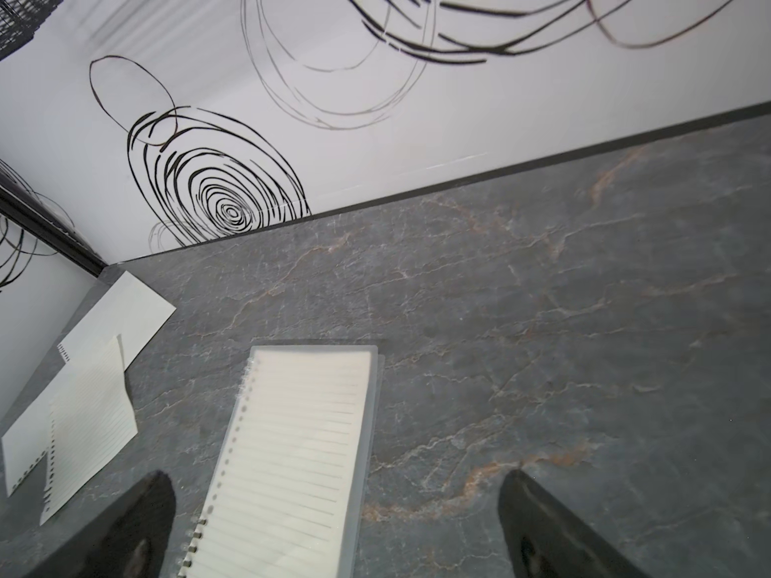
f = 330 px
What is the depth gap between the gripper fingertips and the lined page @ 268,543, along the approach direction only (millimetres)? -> Approximately 94 millimetres
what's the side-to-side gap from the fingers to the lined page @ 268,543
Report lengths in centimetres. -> Left: 5.6 centimetres
